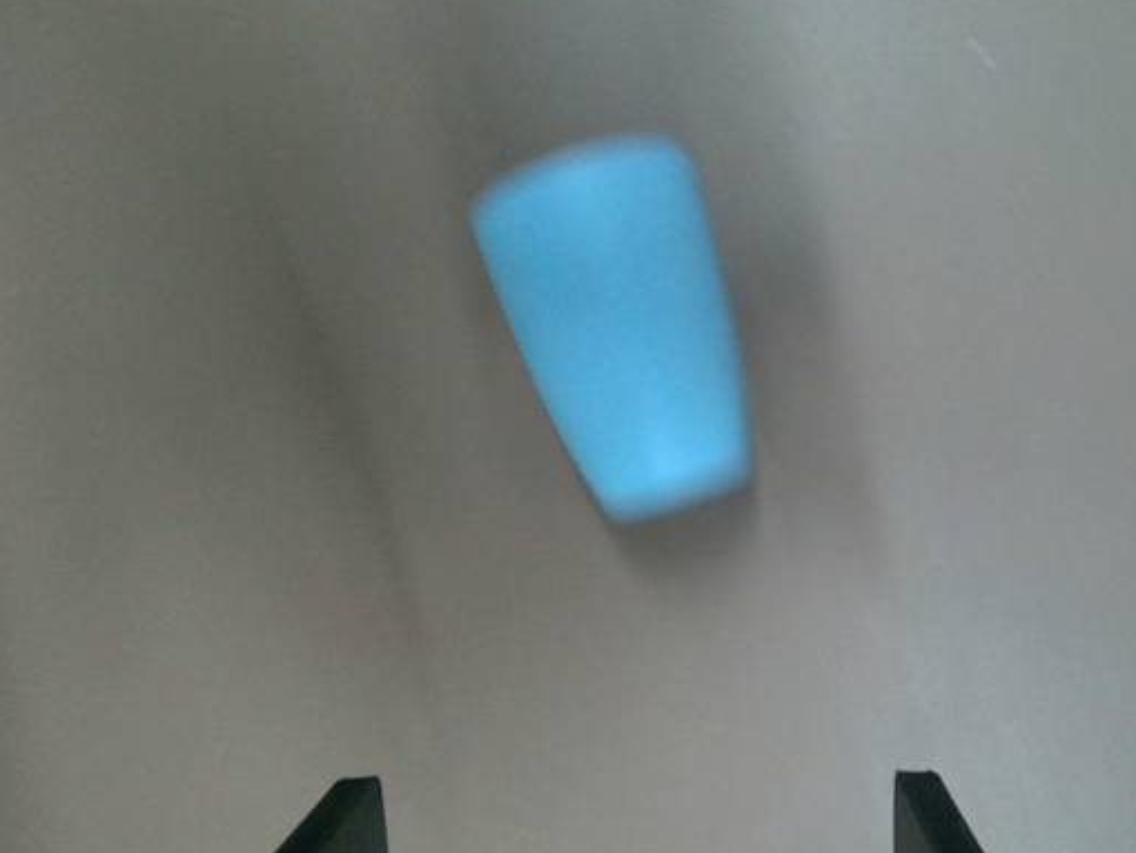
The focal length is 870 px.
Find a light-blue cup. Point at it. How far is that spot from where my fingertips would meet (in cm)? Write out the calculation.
Where the fingertips would meet: at (641, 787), depth ≈ 16.4 cm
Light-blue cup: at (595, 234), depth ≈ 24.8 cm
Ahead = object depth - fingertip depth = 24.8 - 16.4 = 8.4 cm
Right of the fingertips ≈ -1.9 cm
Down from the fingertips ≈ -12.8 cm
Distance = √(ahead² + right² + down²) = √(8.4² + (-1.9)² + (-12.8)²) = 15.4 cm
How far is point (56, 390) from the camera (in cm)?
35.8
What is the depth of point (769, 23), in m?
0.312
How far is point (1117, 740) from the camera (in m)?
0.299
